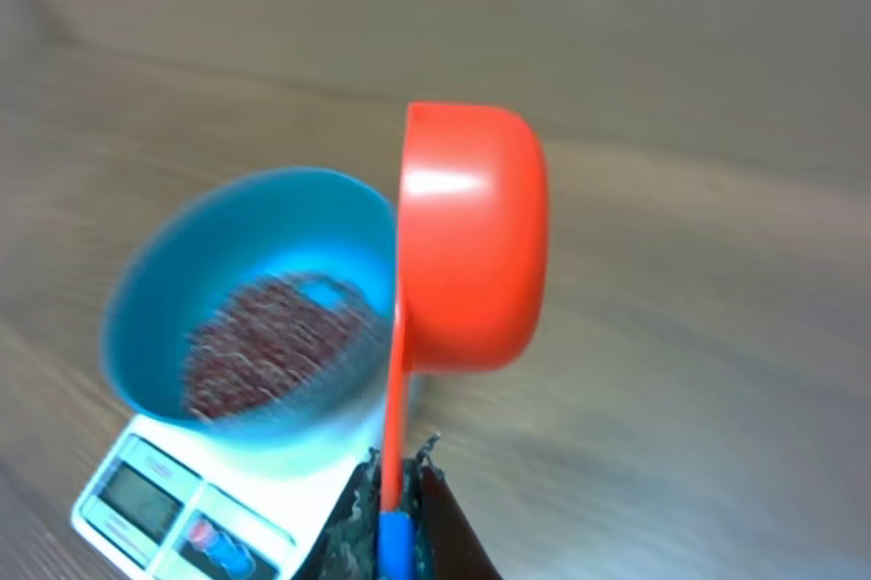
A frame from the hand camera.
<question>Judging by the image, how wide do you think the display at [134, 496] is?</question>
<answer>Approx. 0.9 inches</answer>
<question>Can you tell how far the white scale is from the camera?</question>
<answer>Approx. 11.8 inches</answer>
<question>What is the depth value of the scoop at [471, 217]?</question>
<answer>Approx. 3.7 inches</answer>
